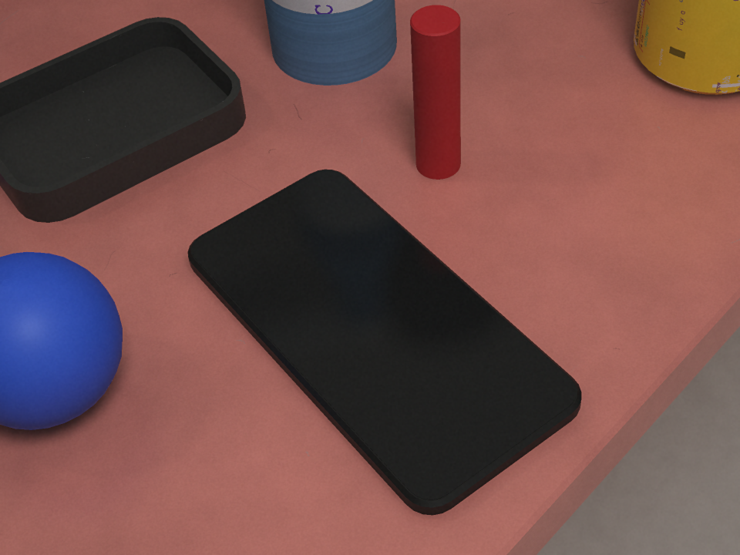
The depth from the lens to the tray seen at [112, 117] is 20.8 inches.
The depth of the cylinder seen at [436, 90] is 18.0 inches.
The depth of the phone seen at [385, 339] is 16.9 inches.
